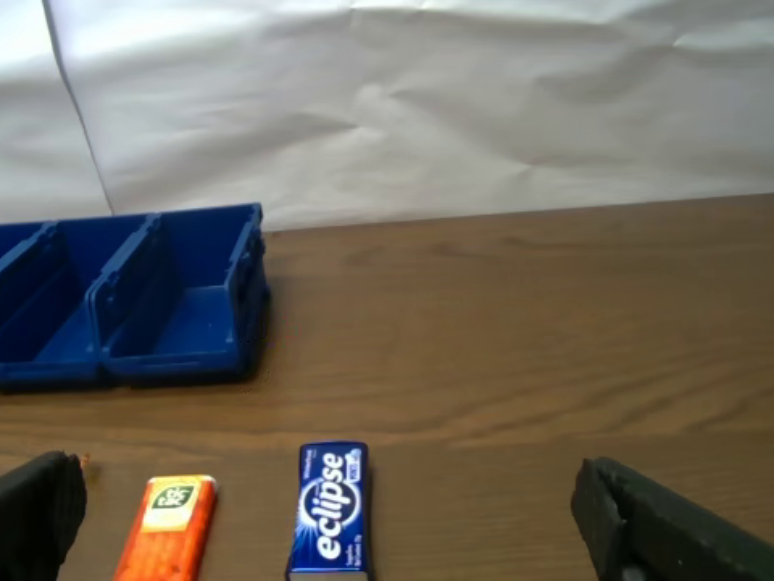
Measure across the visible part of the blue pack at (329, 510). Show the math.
True size ≈ 3.3 cm
Edges: (297, 510), (363, 510)
Size in pixels = 363 − 297 = 66 px
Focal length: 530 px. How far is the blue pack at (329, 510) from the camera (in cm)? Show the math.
Distance from the camera = focal length × true size ÷ size in pixels = 530 × 3.3 ÷ 66 = 26.5 cm
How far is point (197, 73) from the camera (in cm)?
53.4
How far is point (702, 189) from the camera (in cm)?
59.6
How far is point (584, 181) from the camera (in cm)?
59.1
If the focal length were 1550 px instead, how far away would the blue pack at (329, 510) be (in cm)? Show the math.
Distance from the camera = focal length × true size ÷ size in pixels = 1550 × 3.3 ÷ 66 = 77.5 cm
